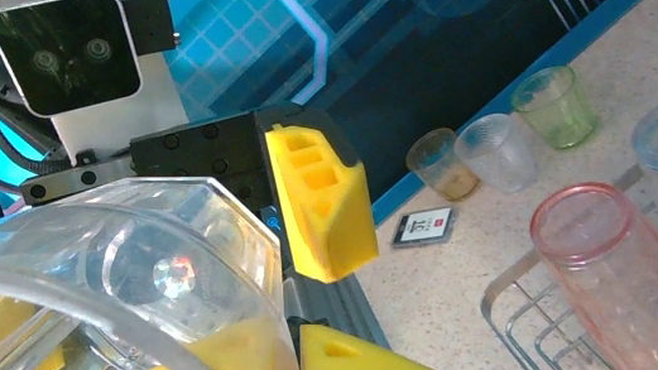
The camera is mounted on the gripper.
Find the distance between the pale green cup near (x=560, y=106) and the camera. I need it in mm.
535 mm.
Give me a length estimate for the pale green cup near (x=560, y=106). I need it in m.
0.097 m.
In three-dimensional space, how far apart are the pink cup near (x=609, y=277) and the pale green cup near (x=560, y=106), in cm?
30.0 cm.
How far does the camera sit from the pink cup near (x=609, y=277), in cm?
28.9 cm.
